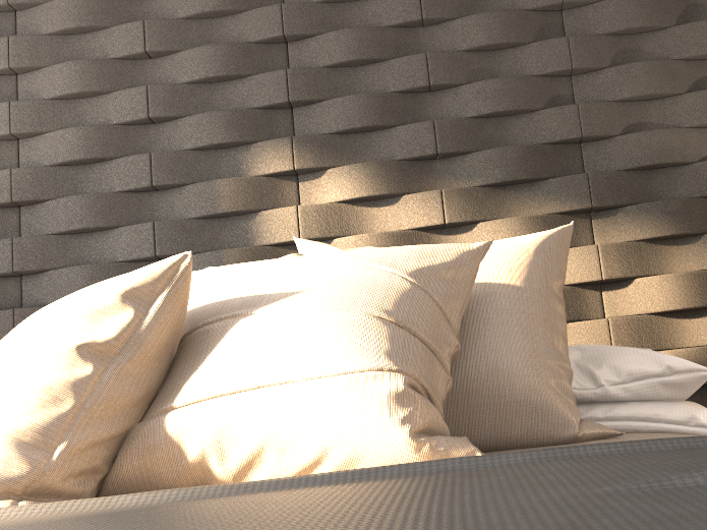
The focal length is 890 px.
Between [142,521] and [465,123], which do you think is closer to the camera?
[142,521]

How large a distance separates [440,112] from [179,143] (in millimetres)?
747

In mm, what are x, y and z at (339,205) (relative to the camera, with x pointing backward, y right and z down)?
(-2484, -38, -164)

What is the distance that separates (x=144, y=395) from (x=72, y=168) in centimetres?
136

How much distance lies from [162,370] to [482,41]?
1.46m

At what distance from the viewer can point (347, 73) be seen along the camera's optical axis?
2.55 m

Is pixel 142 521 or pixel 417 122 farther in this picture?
pixel 417 122

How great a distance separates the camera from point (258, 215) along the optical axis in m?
2.51

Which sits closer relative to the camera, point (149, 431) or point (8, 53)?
point (149, 431)

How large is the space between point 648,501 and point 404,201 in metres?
1.85

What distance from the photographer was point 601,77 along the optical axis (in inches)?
96.5

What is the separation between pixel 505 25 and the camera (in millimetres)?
2480

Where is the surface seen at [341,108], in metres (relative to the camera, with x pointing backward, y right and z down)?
(-2.51, -0.03, -0.44)

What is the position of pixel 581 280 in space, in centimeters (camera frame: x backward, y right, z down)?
(-235, 61, 4)

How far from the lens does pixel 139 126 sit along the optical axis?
2612 mm

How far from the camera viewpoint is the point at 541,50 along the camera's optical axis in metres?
2.47

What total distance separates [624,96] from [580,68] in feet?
0.47

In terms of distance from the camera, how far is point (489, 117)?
248 centimetres

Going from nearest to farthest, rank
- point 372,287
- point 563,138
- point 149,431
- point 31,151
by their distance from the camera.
1. point 149,431
2. point 372,287
3. point 563,138
4. point 31,151

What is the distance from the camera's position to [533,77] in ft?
8.09

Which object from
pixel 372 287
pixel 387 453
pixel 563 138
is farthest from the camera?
pixel 563 138

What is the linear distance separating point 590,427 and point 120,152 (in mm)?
1585

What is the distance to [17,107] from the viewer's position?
2628 mm
